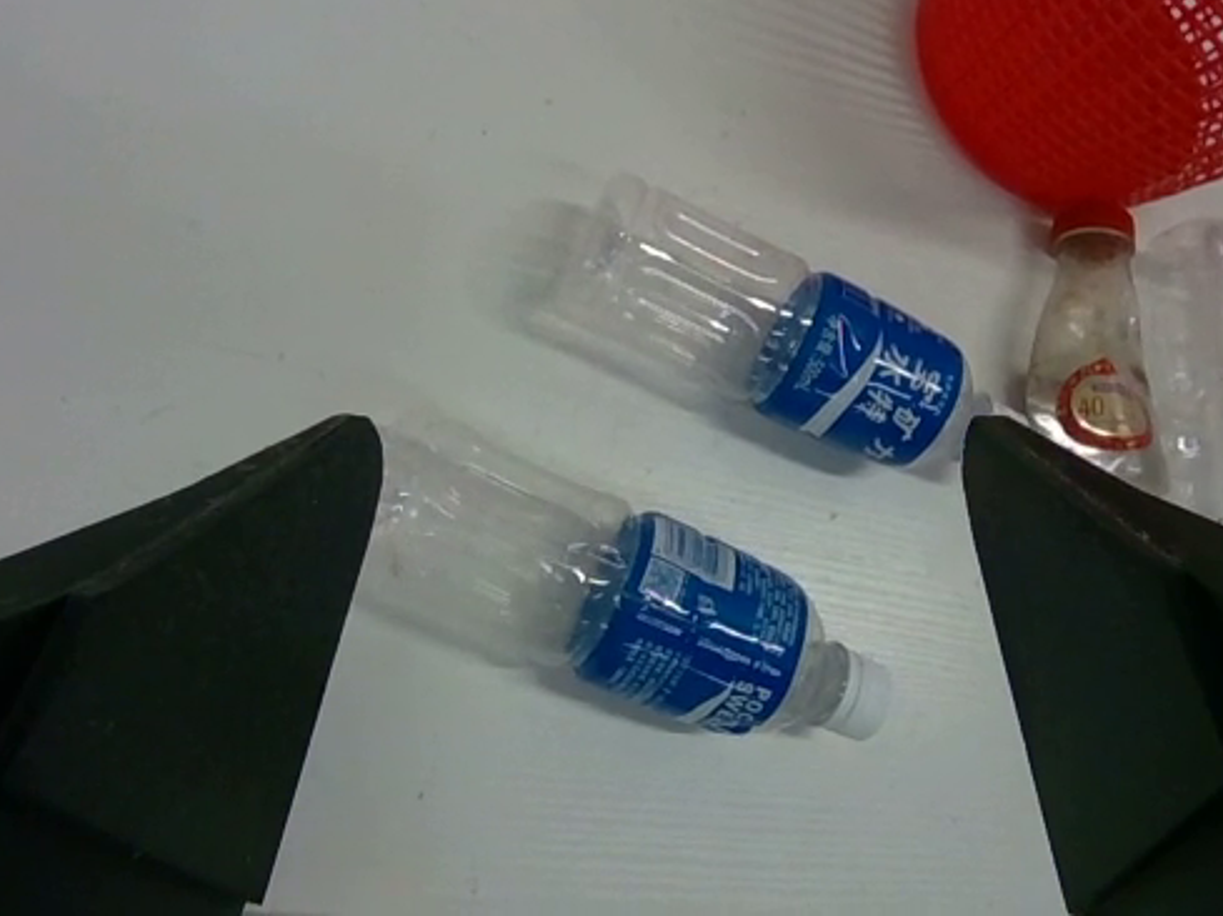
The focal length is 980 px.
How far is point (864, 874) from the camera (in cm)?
38.1
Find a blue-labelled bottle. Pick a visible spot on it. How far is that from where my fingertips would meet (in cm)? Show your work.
Where the fingertips would meet: at (668, 437), depth ~ 14.9 cm
Blue-labelled bottle: at (526, 566), depth ~ 37.1 cm
Ahead = object depth - fingertip depth = 37.1 - 14.9 = 22.2 cm
Right of the fingertips ~ -6.3 cm
Down from the fingertips ~ 7.4 cm
Straight-line distance = sqrt(ahead**2 + right**2 + down**2) = sqrt(22.2**2 + (-6.3)**2 + 7.4**2) = 24.2 cm
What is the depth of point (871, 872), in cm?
38.3
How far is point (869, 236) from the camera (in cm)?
46.5
